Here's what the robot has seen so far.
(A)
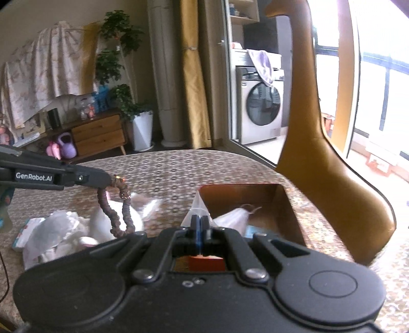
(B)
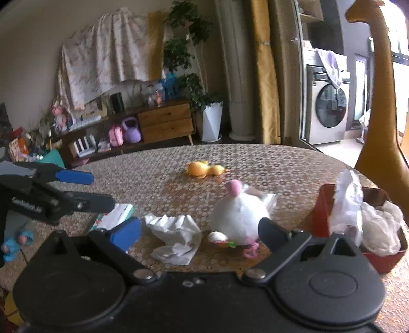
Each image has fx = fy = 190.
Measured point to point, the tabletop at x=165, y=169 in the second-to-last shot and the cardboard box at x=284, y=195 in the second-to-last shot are 362 mm apart.
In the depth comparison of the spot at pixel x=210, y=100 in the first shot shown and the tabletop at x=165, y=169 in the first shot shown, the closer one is the tabletop at x=165, y=169 in the first shot shown.
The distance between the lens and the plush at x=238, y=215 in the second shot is 289 mm.
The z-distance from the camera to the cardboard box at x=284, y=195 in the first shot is 352 mm.
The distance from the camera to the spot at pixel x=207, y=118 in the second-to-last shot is 1688 mm.
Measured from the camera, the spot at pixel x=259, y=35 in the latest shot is 1193 mm away.
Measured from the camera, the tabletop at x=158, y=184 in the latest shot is 533 mm away.
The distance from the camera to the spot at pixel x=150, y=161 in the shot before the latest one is 632 mm.
